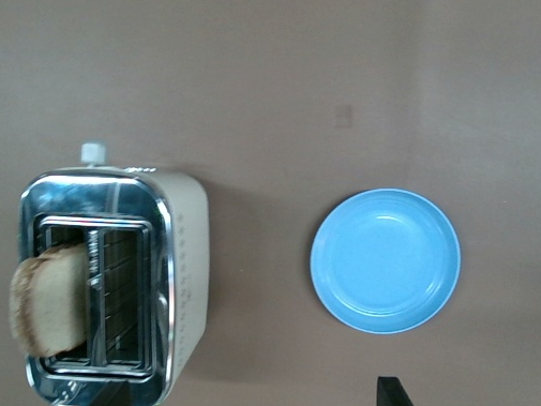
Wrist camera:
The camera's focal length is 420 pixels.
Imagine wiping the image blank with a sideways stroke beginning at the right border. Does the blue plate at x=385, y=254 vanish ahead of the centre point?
yes
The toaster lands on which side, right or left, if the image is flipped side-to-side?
right
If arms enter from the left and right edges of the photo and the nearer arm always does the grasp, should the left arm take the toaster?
yes
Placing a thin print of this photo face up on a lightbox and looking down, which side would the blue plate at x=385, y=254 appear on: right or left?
right
